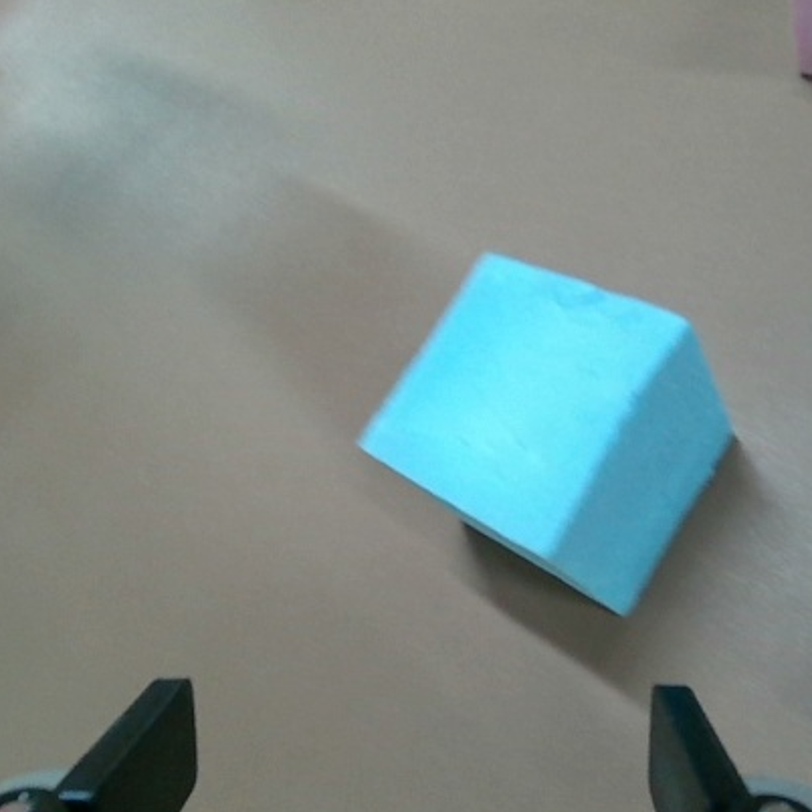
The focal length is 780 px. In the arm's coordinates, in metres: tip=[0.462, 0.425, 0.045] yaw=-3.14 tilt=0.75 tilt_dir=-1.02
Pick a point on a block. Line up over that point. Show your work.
Block: pixel (548, 425)
Where the gripper would land: (533, 730)
Error right in the picture ≈ 0.032 m
Error up in the picture ≈ 0.055 m
Picture right, in the arm's axes = (cos(yaw), sin(yaw)) = (cos(-3.14), sin(-3.14)) = (-1.000, -0.002)
Picture up, in the arm's axes = (-sin(yaw), cos(yaw)) = (0.002, -1.000)
Move = error right · picture right + error up · picture up = 0.032 · (-1.000, -0.002) + 0.055 · (0.002, -1.000) = (-0.032, -0.055) m
Target = tip + move = (0.462, 0.425) + (-0.032, -0.055) = (0.430, 0.370) m
Length of the move = √((-0.032)² + (-0.055)²) = 0.064 m
Lined up to begin with (within 0.02 m)? 0.064 ≥ 0.02, so no
